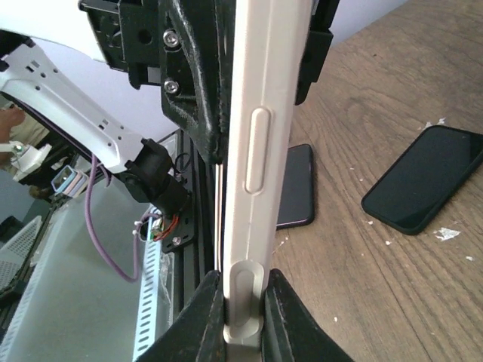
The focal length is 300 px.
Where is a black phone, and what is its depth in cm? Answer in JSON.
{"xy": [408, 196], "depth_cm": 34.0}
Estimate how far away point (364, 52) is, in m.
0.58
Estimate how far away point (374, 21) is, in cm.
69.1
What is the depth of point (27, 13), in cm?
25.3
